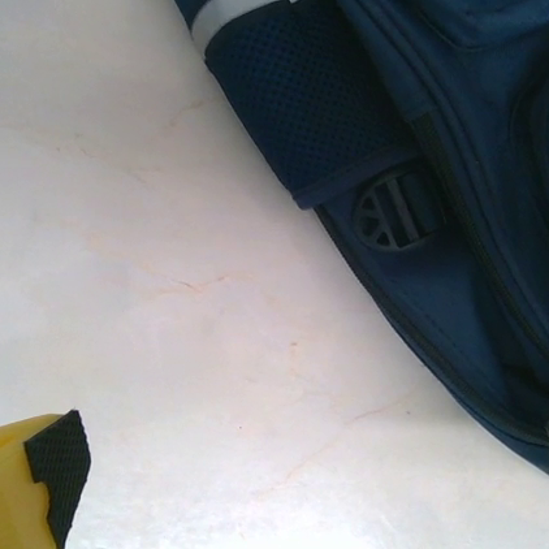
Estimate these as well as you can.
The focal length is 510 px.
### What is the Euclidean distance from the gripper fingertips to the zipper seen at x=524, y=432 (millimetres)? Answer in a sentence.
I estimate 158 millimeters.

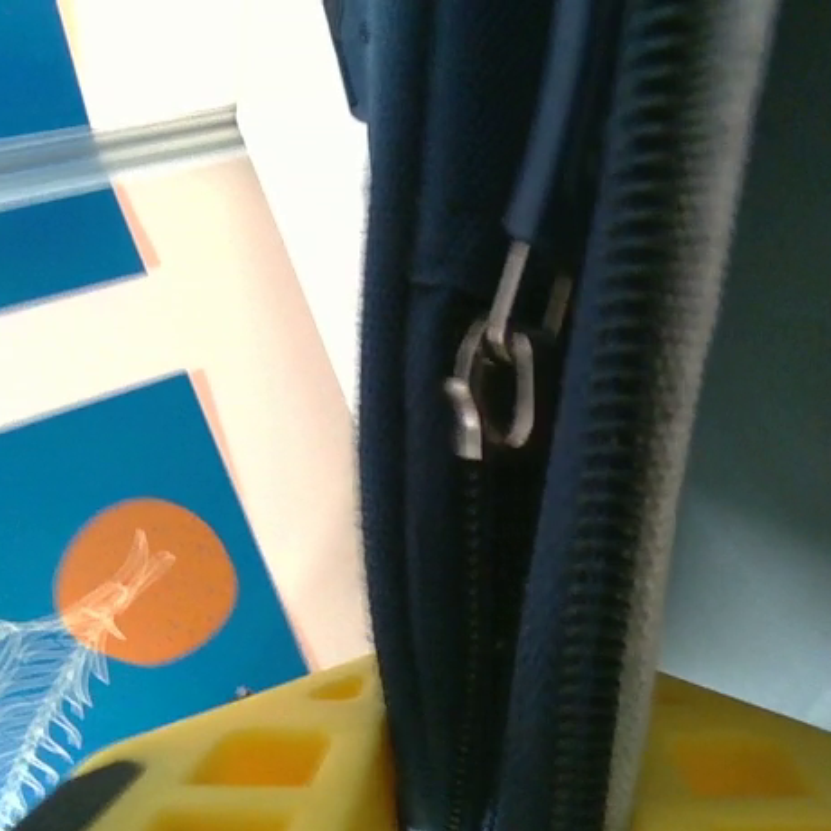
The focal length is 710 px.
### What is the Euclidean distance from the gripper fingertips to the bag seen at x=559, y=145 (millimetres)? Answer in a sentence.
I estimate 69 millimeters.

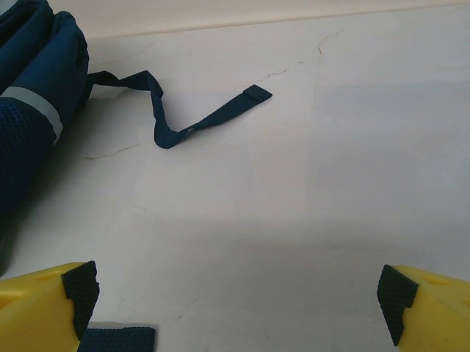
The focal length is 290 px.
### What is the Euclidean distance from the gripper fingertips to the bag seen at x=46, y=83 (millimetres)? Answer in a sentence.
I estimate 205 millimeters.

